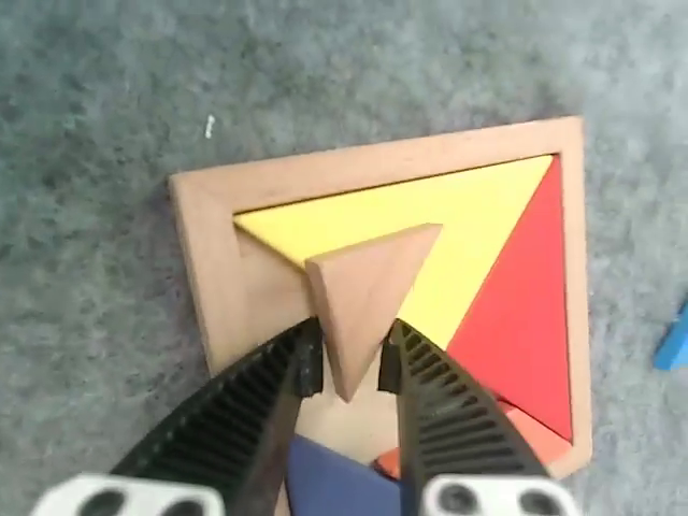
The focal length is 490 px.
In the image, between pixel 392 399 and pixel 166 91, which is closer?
pixel 166 91

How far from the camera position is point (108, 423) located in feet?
0.360

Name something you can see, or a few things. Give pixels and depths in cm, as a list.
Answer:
- large red triangle [528, 312]: 15.9 cm
- plain light-wood triangle [369, 294]: 12.3 cm
- large yellow triangle [456, 219]: 14.0 cm
- square wooden tray [204, 282]: 10.8 cm

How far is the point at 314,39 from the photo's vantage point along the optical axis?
0.401 ft

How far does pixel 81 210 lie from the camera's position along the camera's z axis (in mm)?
102

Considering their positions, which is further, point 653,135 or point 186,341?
point 653,135

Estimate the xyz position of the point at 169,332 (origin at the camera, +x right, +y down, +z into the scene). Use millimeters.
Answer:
(-40, 18, 114)

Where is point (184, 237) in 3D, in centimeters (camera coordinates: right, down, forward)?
(-3.4, -0.4, 10.7)

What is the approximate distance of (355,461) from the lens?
13.8cm

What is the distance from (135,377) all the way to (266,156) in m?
0.060

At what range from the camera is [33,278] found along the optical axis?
0.099 m

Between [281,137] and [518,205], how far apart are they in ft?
0.254

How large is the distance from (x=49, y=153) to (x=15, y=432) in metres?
0.058

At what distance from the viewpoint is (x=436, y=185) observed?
0.442 feet

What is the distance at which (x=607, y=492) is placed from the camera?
0.707ft

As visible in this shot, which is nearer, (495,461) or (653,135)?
(495,461)

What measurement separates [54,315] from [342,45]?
93mm

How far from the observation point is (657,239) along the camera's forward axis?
0.669 feet
